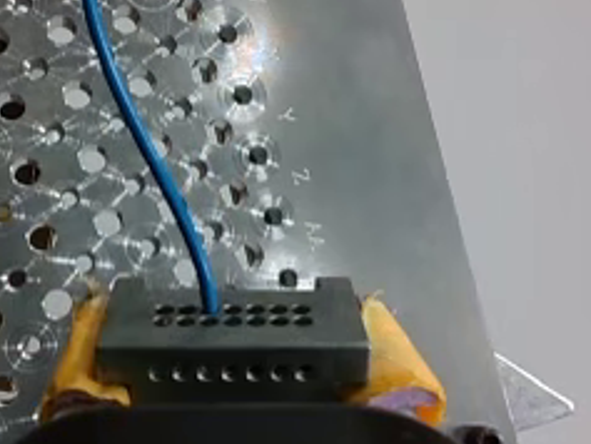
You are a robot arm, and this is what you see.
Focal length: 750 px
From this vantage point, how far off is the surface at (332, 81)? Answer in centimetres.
About 24.7 cm.
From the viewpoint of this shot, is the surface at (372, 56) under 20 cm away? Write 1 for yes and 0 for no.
0
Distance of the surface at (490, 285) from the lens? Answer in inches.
About 10.6 in.
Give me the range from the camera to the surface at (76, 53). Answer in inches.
About 8.7 in.
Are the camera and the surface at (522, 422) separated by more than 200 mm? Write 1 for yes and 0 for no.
1
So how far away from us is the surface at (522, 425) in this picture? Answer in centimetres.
About 27.2 cm.
